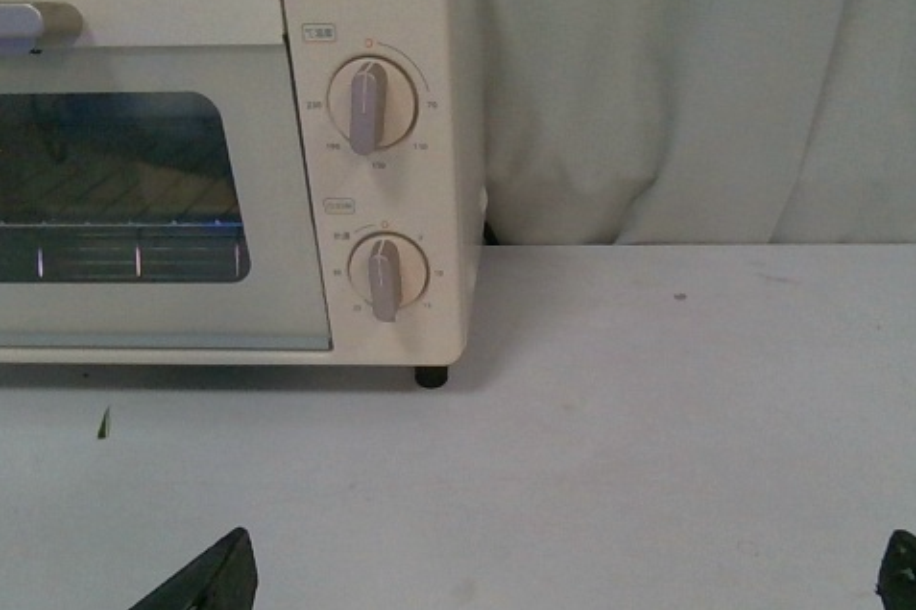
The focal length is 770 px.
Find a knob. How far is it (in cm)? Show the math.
Location: (371, 108)
Edges: (351, 60), (393, 142)
Size in pixels = √((393 − 351)² + (142 − 60)²) = 92 px
Real size ≈ 3.5 cm
Distance from the camera = focal length × real size / size in pixels = 770 × 3.5 / 92 = 29.3 cm
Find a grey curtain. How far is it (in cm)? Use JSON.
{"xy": [797, 64], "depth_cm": 49.6}
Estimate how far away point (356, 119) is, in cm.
30.5
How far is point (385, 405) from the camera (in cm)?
40.5
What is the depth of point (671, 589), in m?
0.295
